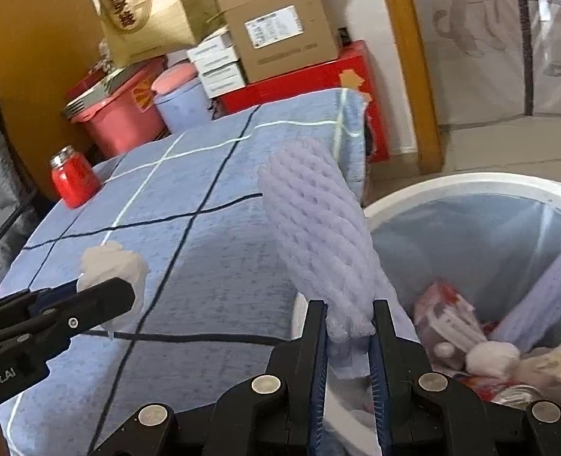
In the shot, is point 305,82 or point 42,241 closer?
point 42,241

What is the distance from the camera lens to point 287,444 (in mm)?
63

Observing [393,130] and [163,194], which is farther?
[393,130]

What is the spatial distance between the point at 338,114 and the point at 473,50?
3.054 feet

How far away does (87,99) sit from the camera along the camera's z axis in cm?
90.8

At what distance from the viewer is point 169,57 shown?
1.11m

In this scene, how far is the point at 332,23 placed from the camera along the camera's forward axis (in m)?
0.84

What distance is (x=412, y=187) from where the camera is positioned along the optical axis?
0.972 ft

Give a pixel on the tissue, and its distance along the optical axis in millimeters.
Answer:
[112, 265], 185 millimeters

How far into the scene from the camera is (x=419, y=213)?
11.69 inches

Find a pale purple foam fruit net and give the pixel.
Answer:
[317, 230]

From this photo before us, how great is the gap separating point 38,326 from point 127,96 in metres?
0.98

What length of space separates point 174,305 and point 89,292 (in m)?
0.14

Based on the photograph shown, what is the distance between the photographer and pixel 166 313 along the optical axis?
0.30 meters

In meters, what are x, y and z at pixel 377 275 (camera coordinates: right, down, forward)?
(0.034, 0.017, 0.128)

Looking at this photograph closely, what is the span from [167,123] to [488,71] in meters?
1.10

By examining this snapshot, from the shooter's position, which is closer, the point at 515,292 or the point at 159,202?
the point at 515,292

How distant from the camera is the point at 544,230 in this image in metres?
0.24

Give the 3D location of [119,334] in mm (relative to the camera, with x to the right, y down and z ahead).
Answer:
(-148, 94, 301)
